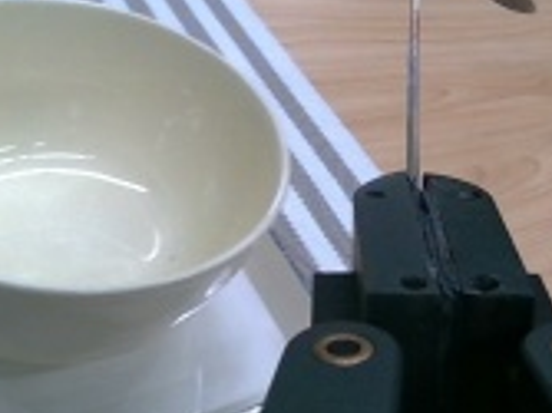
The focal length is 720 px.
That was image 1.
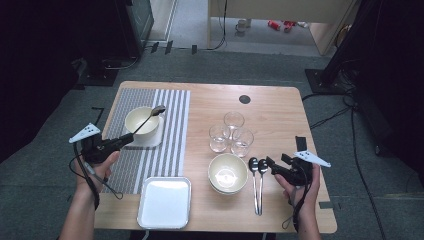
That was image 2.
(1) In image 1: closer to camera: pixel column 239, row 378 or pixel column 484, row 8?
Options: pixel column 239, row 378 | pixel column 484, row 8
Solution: pixel column 239, row 378
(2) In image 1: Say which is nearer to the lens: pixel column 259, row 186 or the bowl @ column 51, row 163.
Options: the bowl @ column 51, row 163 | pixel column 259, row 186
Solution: pixel column 259, row 186
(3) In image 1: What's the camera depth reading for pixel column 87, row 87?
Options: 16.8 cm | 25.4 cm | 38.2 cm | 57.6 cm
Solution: 25.4 cm
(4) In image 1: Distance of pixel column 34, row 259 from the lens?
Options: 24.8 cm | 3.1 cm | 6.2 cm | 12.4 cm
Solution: 24.8 cm
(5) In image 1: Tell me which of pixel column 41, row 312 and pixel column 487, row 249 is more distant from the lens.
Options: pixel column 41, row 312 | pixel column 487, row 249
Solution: pixel column 41, row 312
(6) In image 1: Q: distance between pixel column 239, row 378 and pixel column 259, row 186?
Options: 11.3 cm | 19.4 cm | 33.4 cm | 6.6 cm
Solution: 6.6 cm
